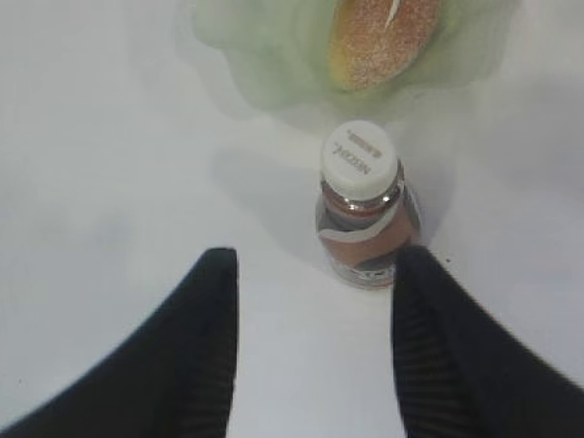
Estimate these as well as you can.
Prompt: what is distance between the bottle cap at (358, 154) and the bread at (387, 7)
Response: Straight line: 6.9 in.

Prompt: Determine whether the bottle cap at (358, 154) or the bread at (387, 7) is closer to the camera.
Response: Going with the bottle cap.

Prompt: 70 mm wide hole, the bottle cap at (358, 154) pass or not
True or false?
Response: True

